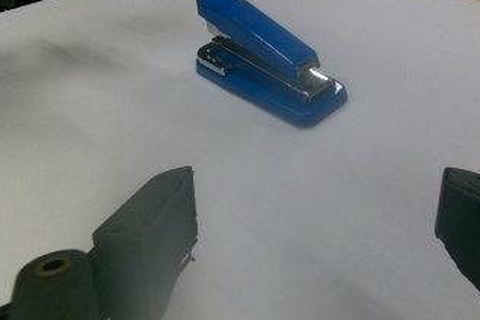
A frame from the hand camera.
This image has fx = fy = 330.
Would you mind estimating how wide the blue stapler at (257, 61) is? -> That'd be about 0.056 meters.
